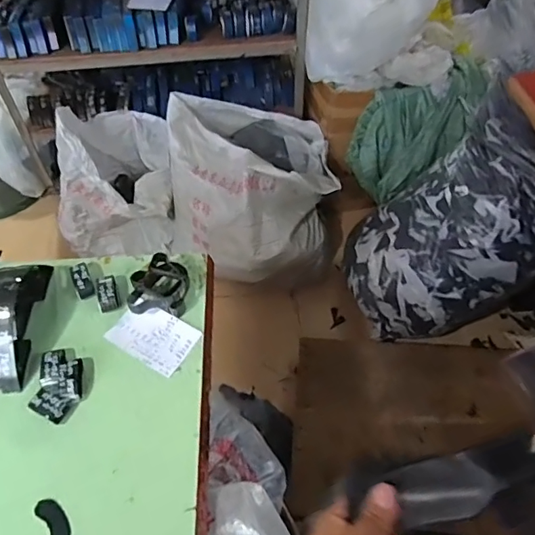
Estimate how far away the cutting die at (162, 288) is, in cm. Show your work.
Edges: (161, 253), (161, 309)
True size ≈ 10.9 cm
Size in pixels = 309 − 253 = 56 px
Focal length ≈ 480 px
Depth = focal length × true size / size in pixels = 480 × 10.9 / 56 = 93.4 cm
